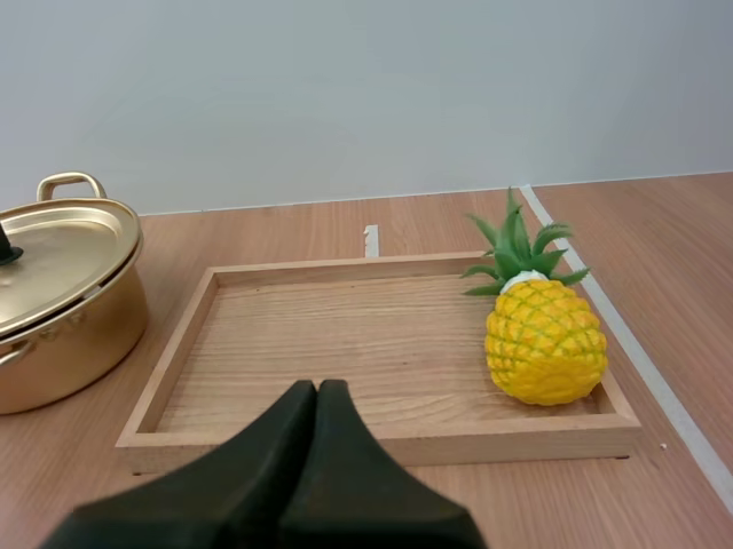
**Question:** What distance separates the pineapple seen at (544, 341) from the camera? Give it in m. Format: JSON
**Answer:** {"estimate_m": 0.210}

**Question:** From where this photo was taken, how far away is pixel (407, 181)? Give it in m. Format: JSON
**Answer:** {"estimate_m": 0.469}

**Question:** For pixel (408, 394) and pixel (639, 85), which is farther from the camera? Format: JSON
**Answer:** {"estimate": "pixel (639, 85)"}

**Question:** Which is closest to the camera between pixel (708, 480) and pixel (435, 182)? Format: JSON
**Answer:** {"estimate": "pixel (708, 480)"}

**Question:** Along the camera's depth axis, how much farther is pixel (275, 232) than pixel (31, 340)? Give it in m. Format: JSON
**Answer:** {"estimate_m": 0.194}

